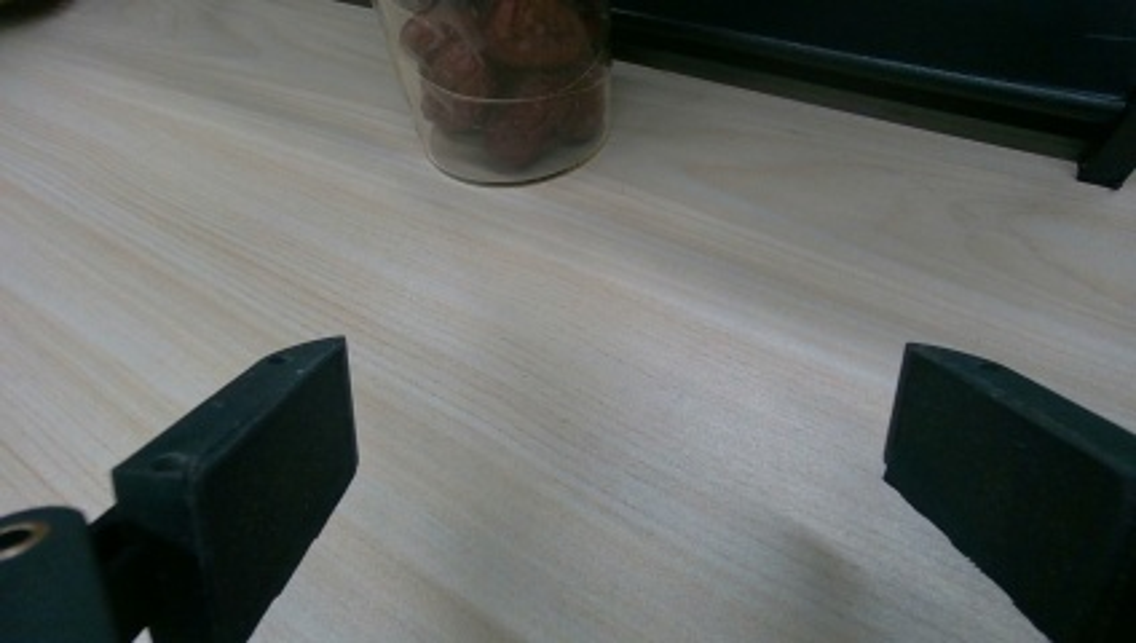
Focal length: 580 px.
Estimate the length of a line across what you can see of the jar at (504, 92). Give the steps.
Physical size: about 6.2 cm
Opposite edges: (405, 92), (609, 92)
Apparent size = 609 - 405 = 204 px
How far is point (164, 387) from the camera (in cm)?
14.5
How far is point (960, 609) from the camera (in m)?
0.101
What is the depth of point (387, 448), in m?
0.129
